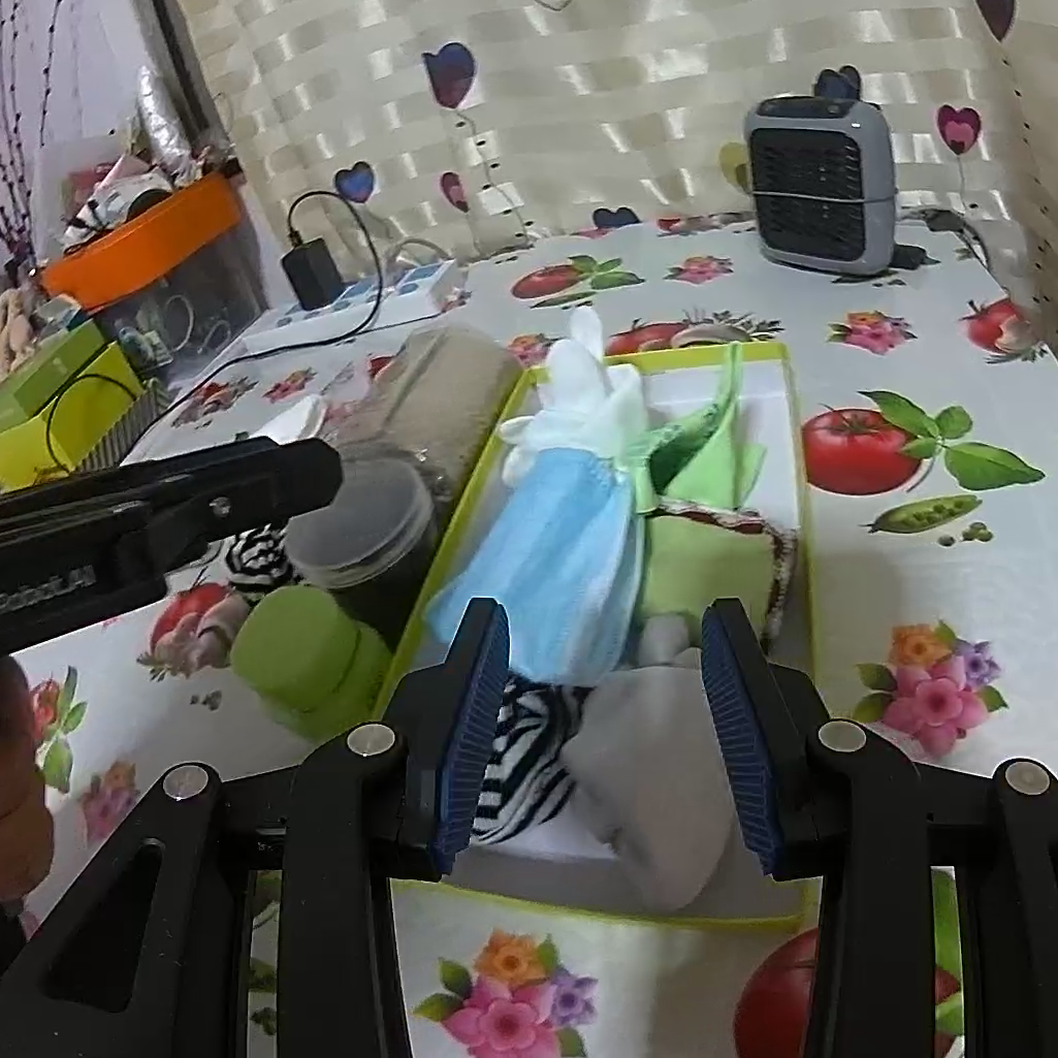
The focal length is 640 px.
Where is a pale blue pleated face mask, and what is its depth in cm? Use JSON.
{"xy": [559, 558], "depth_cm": 21.4}
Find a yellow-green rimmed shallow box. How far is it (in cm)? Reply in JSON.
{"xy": [548, 866], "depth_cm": 18.1}
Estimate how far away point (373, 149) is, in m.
0.60
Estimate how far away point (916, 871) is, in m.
0.05
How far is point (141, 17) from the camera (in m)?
0.52
